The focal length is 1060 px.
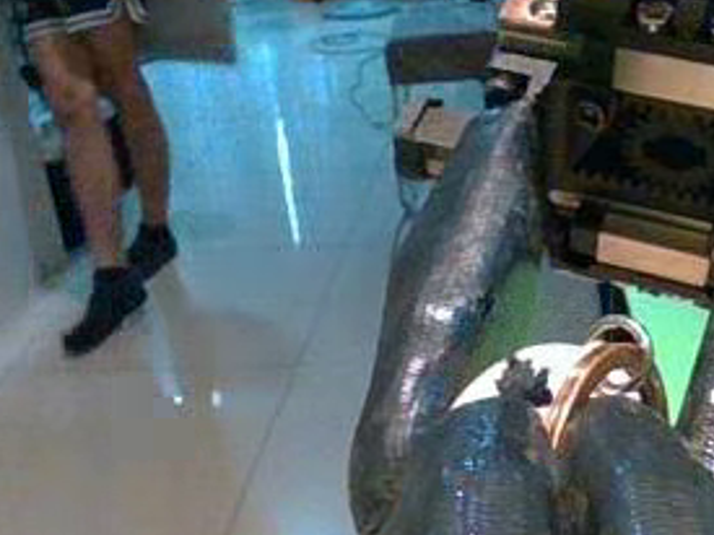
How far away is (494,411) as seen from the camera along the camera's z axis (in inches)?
3.23

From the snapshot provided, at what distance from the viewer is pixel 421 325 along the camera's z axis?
0.12 meters

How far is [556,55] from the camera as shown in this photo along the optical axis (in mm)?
150

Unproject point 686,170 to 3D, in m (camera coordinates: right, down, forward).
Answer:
(0.048, -0.014, 0.150)

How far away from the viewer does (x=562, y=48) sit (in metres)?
0.15

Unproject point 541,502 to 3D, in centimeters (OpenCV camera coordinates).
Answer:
(1.3, 1.7, 7.3)

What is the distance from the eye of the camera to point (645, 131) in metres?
0.15

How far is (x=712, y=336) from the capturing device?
0.12 metres

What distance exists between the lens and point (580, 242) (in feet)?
0.53

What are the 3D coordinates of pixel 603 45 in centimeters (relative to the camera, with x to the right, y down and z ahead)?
(3.4, -3.0, 14.6)

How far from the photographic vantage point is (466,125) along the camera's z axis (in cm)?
16.1

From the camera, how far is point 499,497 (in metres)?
0.07
